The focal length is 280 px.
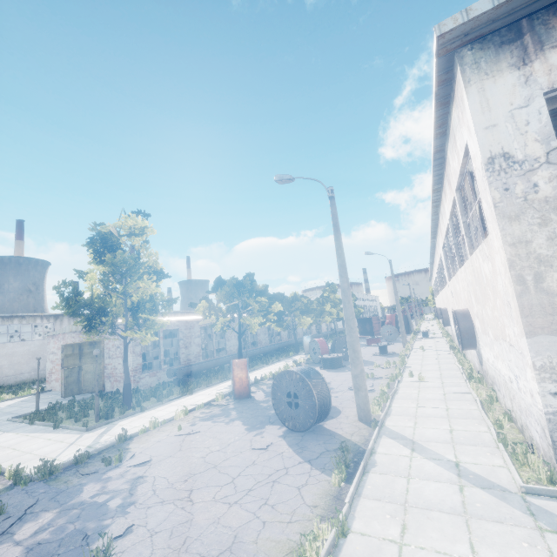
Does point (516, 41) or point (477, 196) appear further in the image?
point (477, 196)

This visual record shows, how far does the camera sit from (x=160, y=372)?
22.2m

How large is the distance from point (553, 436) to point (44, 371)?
44.6m

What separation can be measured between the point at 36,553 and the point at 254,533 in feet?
13.6

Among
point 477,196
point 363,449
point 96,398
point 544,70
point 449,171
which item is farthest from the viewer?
point 477,196

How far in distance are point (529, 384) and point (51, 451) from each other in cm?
1520

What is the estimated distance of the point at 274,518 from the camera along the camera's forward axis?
5.48 metres

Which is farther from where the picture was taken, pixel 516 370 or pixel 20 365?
pixel 20 365

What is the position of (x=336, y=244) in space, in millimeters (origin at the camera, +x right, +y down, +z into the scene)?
(2281, -1355, 10977)

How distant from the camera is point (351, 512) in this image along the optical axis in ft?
17.7

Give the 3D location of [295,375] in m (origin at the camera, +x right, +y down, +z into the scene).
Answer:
(0.59, 3.39, 9.73)

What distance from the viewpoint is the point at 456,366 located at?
16812mm

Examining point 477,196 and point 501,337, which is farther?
point 477,196

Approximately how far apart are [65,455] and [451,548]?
38.6 ft

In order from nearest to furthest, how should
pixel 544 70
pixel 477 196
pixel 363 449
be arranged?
pixel 544 70
pixel 363 449
pixel 477 196

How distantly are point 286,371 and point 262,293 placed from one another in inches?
514

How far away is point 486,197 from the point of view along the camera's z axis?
6719 mm

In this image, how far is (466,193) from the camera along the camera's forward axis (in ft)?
31.9

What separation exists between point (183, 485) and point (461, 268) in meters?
13.8

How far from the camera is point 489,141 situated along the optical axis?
641cm

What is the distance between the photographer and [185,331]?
25156mm

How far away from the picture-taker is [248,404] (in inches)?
541

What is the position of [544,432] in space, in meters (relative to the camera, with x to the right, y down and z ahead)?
(5.53, 3.22, 5.80)
